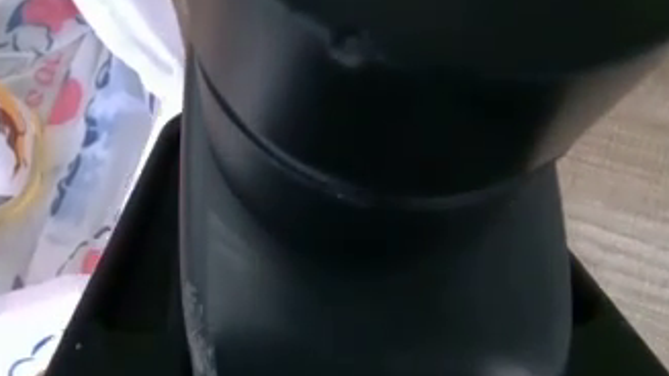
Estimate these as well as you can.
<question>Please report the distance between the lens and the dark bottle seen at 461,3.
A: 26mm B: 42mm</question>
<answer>B: 42mm</answer>
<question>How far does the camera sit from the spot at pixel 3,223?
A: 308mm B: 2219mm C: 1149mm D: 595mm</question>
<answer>A: 308mm</answer>
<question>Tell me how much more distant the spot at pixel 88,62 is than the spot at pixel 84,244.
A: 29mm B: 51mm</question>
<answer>B: 51mm</answer>
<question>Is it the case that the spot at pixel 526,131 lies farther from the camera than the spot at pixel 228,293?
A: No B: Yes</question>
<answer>A: No</answer>
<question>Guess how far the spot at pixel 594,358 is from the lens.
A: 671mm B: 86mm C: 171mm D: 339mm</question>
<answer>B: 86mm</answer>
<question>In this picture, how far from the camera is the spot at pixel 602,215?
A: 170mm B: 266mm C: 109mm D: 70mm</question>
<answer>B: 266mm</answer>
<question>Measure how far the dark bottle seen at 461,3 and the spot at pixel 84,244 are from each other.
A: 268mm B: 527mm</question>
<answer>A: 268mm</answer>
